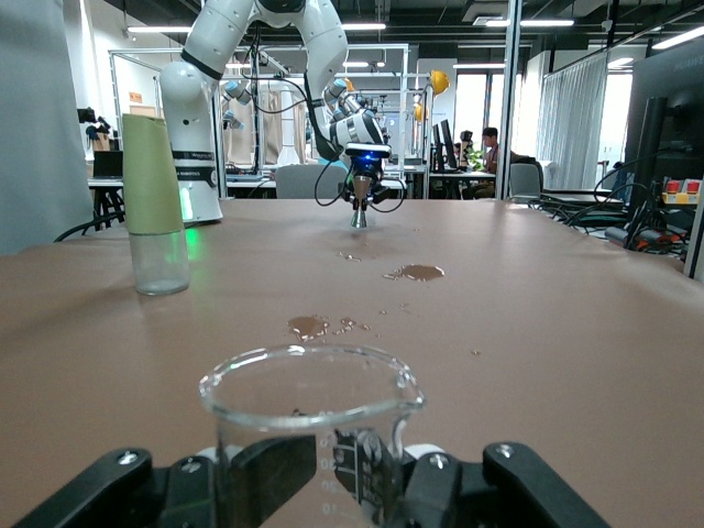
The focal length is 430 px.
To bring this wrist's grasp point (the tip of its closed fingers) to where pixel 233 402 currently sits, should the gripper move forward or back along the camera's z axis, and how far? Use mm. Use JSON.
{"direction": "back", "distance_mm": 20}

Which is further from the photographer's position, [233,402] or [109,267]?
[109,267]

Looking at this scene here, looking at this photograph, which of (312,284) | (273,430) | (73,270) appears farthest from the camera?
(73,270)

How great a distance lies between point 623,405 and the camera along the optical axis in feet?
1.07

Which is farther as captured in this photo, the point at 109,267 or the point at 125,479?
the point at 109,267

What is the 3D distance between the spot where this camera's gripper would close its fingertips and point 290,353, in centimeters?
3.0

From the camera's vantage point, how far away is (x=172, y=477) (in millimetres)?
106

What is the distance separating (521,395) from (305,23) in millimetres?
1020

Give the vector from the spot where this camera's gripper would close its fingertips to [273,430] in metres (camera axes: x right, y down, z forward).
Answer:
(-0.010, -0.018, -0.057)

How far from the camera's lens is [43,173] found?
160.0 centimetres

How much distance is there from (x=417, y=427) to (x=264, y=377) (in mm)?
180

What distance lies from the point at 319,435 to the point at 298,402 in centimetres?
5.8

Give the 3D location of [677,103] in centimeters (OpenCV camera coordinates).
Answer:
(78.7, -39.5, 102.9)

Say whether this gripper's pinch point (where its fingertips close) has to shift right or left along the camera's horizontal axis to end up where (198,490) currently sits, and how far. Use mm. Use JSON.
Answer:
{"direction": "left", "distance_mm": 28}

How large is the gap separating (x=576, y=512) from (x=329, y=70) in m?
1.11

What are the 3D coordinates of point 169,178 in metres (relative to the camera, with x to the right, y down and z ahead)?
(-0.243, -0.115, 0.558)

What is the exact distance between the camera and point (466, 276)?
2.186ft

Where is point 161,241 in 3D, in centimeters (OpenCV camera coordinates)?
(-25.6, -3.2, 56.2)

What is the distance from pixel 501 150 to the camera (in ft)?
5.44

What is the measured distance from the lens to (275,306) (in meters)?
0.54

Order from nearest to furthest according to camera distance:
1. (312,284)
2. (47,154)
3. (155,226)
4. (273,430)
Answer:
1. (273,430)
2. (155,226)
3. (312,284)
4. (47,154)

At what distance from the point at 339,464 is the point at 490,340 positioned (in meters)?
0.36

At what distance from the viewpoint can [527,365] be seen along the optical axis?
38.9 cm

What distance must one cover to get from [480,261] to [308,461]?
2.287ft

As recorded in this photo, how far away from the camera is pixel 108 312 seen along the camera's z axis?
50.8 centimetres

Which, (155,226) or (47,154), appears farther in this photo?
(47,154)

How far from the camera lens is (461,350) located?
418mm
